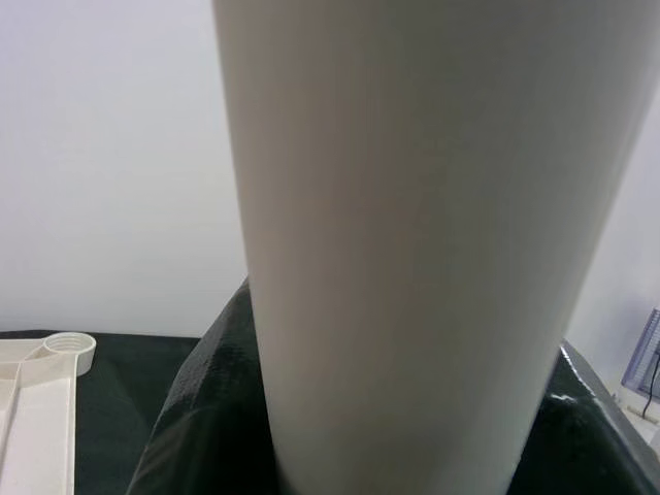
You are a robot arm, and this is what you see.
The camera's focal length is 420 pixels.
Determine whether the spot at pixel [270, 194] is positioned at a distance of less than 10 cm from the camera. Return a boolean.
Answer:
true
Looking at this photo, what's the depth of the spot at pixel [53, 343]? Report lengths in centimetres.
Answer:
I'd say 50.7 cm.
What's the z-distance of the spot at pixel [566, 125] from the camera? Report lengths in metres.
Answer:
Roughly 0.047 m.
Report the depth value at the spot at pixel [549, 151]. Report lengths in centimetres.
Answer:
4.8 cm.
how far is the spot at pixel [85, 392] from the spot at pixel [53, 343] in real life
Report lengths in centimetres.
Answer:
Looks like 8.1 cm.
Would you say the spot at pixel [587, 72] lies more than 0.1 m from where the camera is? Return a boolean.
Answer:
false
